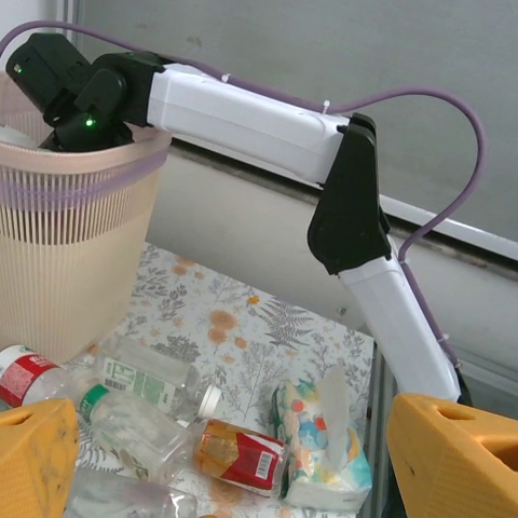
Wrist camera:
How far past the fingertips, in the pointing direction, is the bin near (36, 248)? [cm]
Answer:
Around 32.7 cm to go.
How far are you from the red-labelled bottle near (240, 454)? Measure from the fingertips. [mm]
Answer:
Around 390 mm, I'd say.
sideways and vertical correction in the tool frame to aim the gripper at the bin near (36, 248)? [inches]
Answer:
Go 7.8 in to the left and 4.2 in down.
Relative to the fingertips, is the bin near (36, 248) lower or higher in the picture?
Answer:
In the picture, the bin near (36, 248) appears higher than the fingertips.
